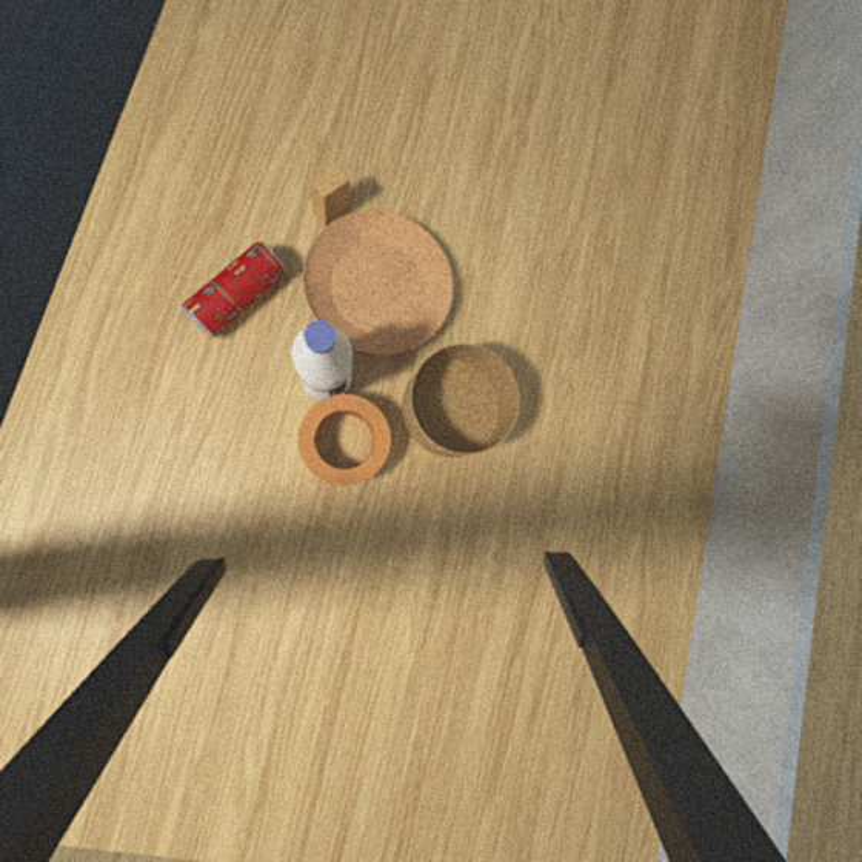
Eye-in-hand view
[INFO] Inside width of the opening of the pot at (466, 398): 14.0 centimeters
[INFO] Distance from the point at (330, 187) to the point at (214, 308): 21.1 centimeters
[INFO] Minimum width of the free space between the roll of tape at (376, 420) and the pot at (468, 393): 2.9 centimeters
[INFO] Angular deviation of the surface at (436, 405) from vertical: 90 degrees
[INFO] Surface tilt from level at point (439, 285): 33 degrees
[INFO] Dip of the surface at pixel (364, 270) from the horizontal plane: 0 degrees
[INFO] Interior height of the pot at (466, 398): 7.5 centimeters
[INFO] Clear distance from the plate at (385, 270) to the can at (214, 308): 2.1 centimeters
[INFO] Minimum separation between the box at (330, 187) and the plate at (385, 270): 1.0 centimeters
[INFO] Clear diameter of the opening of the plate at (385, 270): 20.4 centimeters
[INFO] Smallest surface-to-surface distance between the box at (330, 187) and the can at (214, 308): 8.9 centimeters
